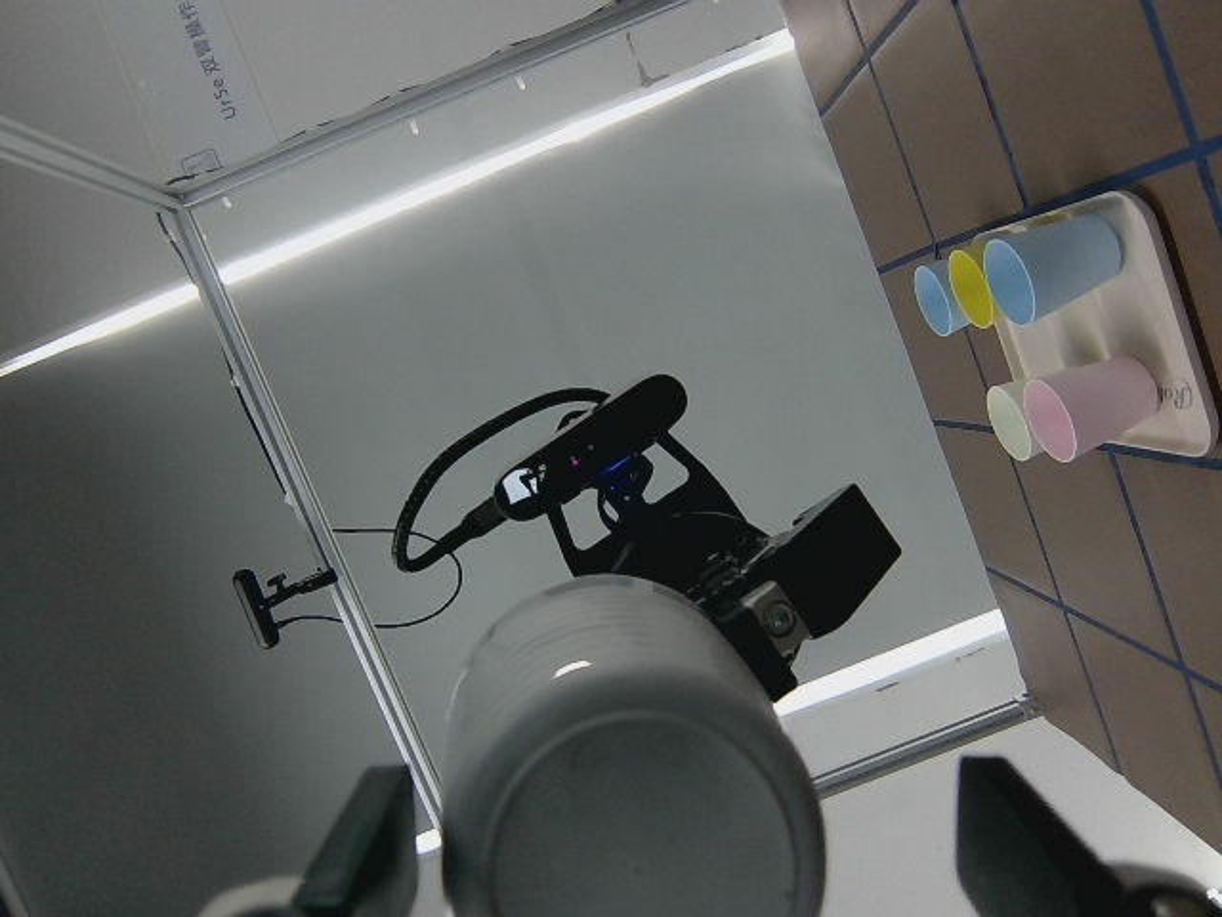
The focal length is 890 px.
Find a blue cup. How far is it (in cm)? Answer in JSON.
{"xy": [1037, 268], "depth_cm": 70.6}
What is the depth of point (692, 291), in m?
2.576
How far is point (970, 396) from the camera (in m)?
1.139
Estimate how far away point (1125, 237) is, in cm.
69.7
